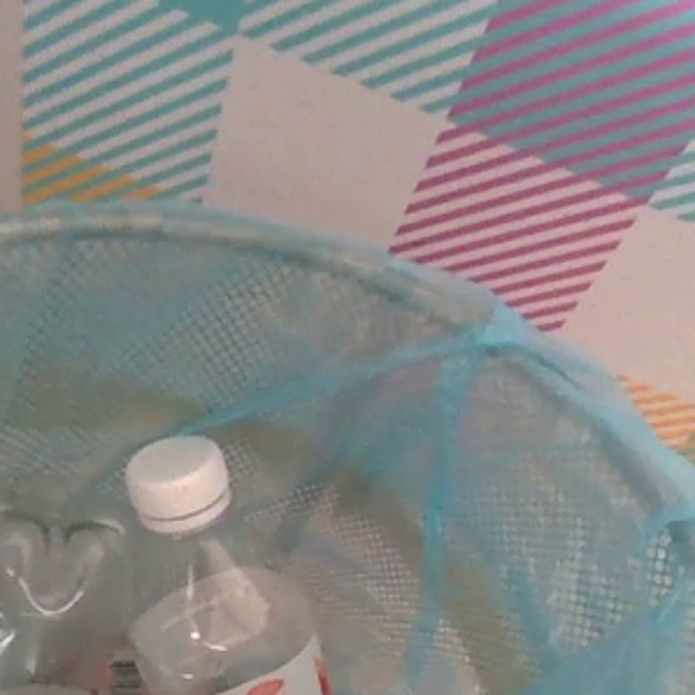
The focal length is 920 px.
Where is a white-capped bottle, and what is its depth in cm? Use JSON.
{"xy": [256, 691], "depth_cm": 29.5}
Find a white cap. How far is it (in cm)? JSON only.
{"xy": [184, 503], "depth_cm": 26.3}
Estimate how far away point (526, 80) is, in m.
0.339
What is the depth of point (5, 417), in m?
0.252
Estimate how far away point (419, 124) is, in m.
0.363
